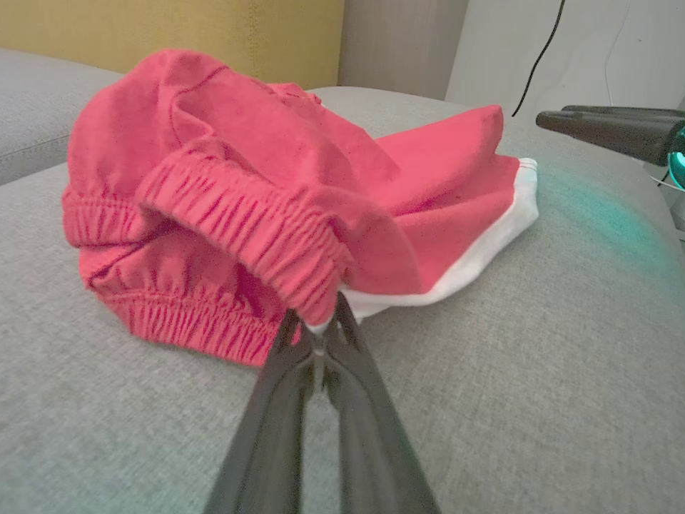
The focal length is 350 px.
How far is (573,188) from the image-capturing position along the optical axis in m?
0.298

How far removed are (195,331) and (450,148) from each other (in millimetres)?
205

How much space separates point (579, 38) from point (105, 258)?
3.339 ft

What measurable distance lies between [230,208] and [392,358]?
0.083 m

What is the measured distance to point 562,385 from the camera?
140 millimetres

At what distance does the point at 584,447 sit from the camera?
12.3 cm

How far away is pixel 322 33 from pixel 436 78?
0.303 metres

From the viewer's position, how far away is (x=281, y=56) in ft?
1.996

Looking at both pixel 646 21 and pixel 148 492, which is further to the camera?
pixel 646 21

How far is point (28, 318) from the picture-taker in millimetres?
125

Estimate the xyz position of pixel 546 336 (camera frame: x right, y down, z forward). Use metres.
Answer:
(0.090, 0.035, 0.158)

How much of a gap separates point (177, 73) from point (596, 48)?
0.970 metres

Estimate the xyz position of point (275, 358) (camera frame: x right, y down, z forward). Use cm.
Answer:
(-1.5, 2.3, 7.7)

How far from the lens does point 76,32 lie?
71.6 cm

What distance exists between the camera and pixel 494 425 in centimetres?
12.1

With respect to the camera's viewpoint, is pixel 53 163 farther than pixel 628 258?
Yes

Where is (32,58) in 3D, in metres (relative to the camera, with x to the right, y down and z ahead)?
(-0.604, -0.390, 0.628)

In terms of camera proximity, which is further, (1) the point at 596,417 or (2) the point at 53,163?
(2) the point at 53,163

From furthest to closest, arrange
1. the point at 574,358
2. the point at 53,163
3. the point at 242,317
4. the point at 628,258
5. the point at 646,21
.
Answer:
the point at 646,21, the point at 53,163, the point at 628,258, the point at 574,358, the point at 242,317

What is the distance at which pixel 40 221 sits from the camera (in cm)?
17.9

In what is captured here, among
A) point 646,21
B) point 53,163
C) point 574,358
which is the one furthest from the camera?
point 646,21

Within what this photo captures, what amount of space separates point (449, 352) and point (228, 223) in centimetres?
10.1

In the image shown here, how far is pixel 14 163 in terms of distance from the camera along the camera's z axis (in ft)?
1.196
